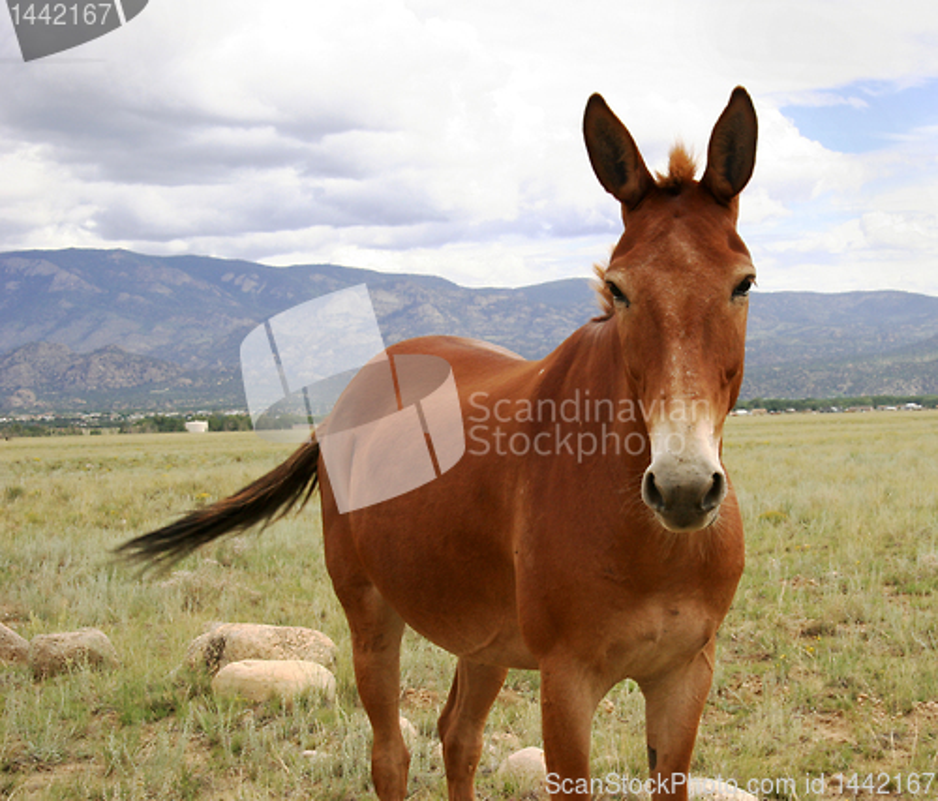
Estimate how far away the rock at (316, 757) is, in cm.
409.0
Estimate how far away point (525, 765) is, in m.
3.930
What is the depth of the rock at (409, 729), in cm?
441.2
